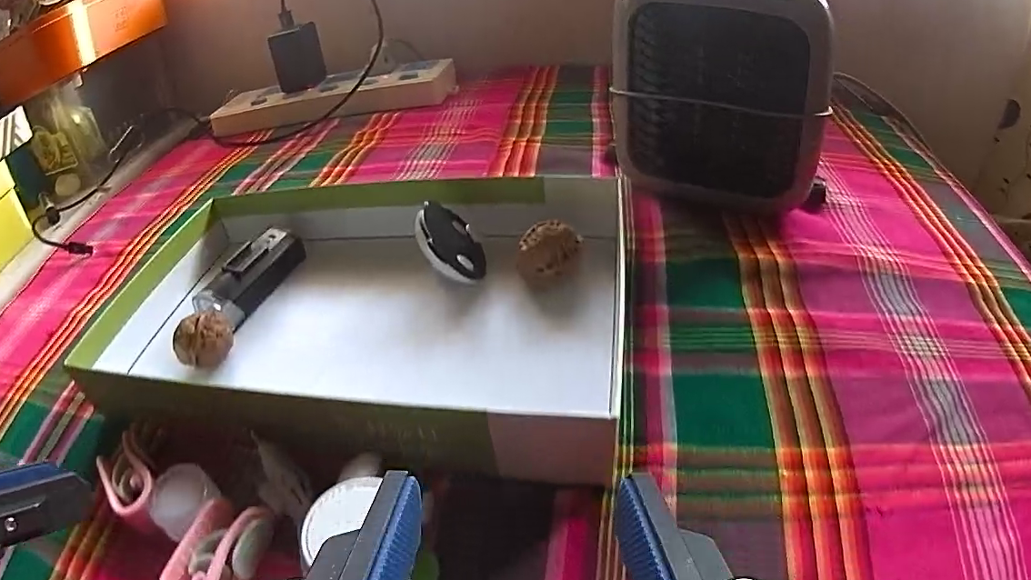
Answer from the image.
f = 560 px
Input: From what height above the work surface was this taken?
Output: About 160 millimetres
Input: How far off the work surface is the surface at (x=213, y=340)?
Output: About 18 millimetres
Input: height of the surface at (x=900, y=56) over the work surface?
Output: About 47 millimetres
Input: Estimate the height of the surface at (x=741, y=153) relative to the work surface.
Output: About 42 millimetres
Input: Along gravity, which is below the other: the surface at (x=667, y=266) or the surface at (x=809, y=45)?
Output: The surface at (x=667, y=266)
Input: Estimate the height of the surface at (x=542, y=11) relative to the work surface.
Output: About 61 millimetres
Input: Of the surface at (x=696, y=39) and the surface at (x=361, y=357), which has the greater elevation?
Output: The surface at (x=696, y=39)
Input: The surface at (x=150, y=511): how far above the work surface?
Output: About 16 millimetres
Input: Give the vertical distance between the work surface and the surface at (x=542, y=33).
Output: About 35 millimetres
